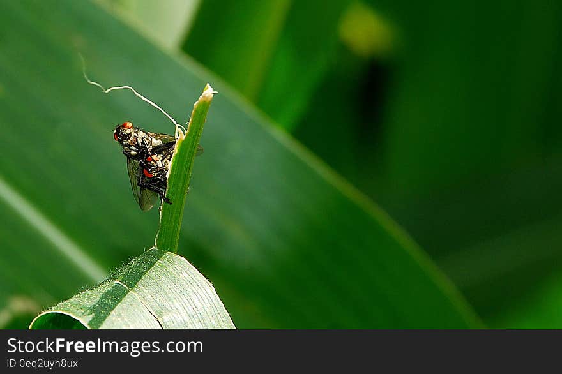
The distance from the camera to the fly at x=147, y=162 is 4.2 in.
